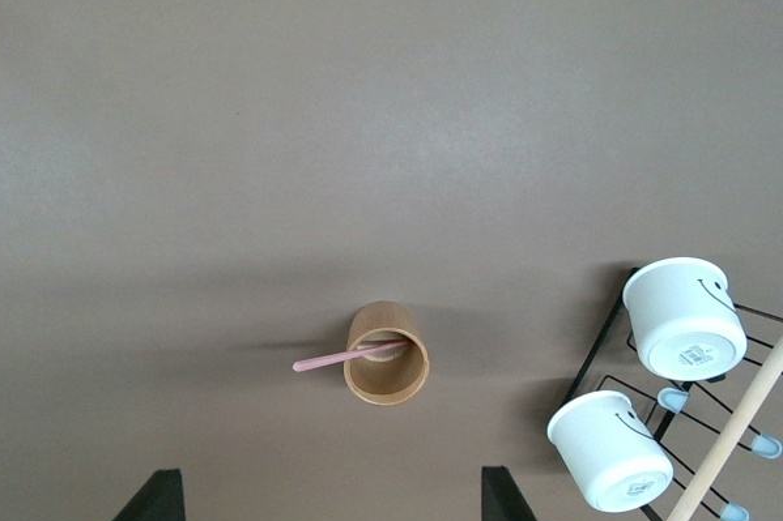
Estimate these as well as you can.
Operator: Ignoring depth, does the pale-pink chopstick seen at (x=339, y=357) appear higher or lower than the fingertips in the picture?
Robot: The pale-pink chopstick seen at (x=339, y=357) is higher in the picture.
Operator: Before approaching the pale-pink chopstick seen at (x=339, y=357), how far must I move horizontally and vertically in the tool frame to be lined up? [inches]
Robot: You'd move 0.5in left and 1.7in down.
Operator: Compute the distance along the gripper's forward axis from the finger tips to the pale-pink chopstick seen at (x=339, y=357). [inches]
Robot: Around 12.5in to go.
